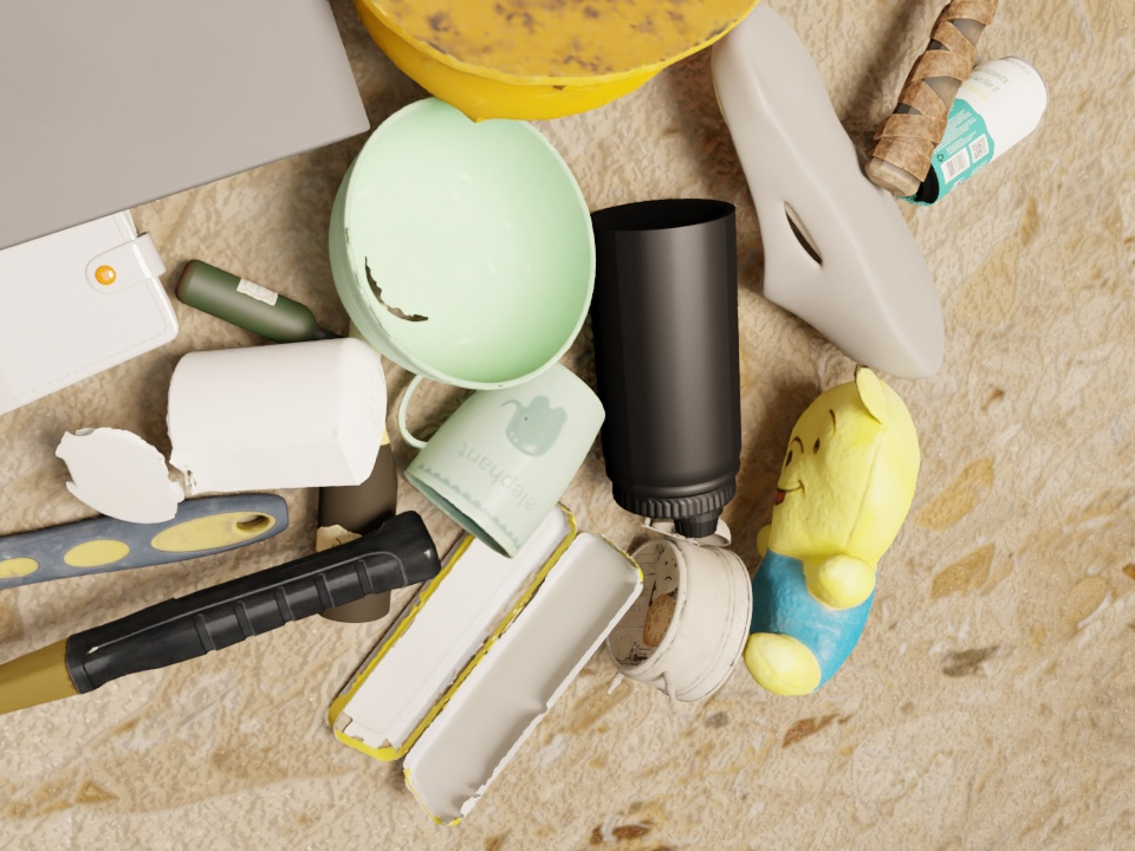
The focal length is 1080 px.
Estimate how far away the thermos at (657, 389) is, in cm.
65.6
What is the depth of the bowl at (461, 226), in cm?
57.7
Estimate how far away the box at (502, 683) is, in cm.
69.3
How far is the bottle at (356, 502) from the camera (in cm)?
62.8
